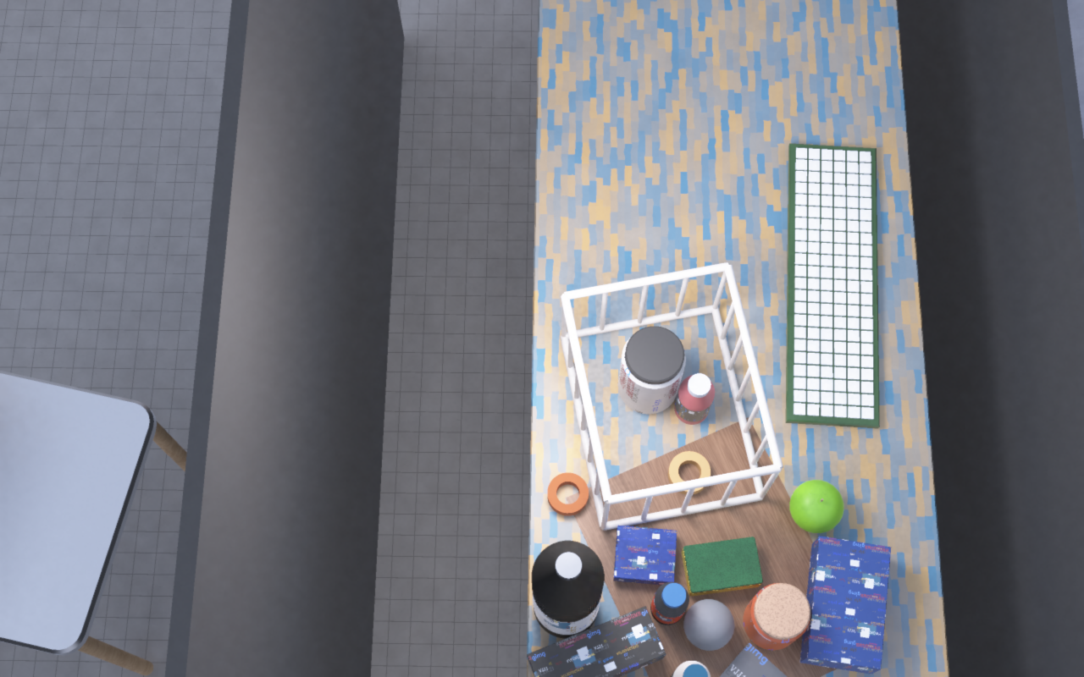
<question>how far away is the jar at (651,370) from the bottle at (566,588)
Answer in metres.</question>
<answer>0.4</answer>
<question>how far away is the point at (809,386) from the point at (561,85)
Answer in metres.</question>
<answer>0.6</answer>
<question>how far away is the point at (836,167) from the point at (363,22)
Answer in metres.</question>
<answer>0.9</answer>
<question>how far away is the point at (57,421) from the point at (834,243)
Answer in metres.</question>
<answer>1.3</answer>
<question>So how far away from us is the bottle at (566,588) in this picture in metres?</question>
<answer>1.7</answer>
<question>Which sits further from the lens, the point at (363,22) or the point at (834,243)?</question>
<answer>point at (363,22)</answer>
